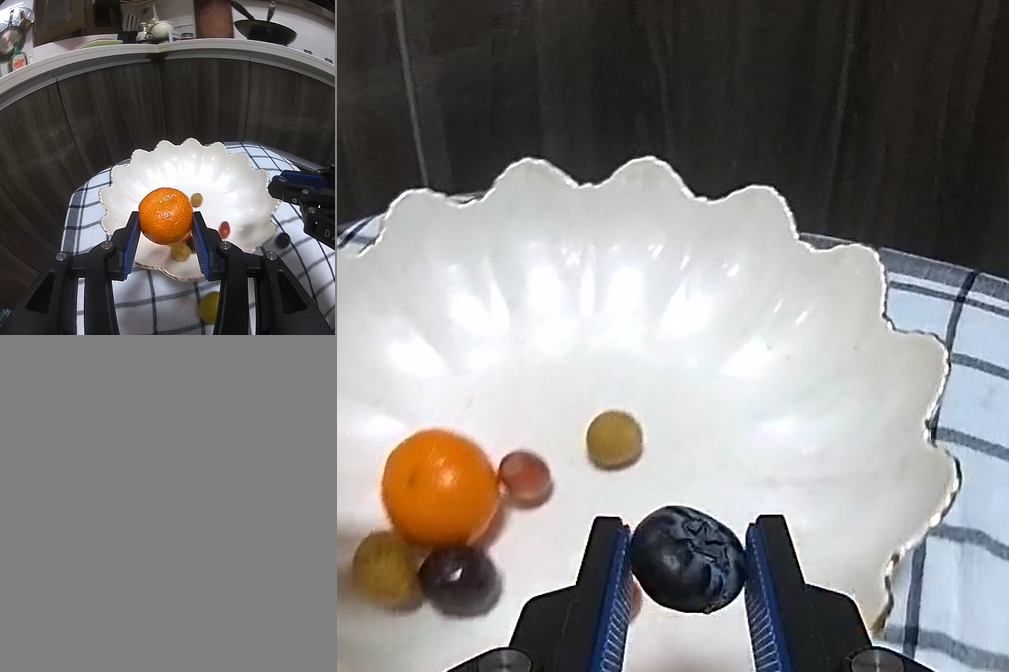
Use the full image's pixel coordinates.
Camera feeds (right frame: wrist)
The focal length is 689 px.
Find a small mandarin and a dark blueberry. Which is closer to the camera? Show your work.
Small mandarin: at (438, 487), depth ≈ 22.8 cm
Dark blueberry: at (687, 559), depth ≈ 11.2 cm
Compare the depths: 11.2 < 22.8
Closer to the camera: dark blueberry
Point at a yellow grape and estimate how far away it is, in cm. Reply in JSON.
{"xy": [387, 568], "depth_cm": 21.1}
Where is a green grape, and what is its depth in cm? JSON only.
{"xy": [612, 439], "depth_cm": 27.3}
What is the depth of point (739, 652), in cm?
20.9
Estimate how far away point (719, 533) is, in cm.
11.9
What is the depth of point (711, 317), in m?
0.332
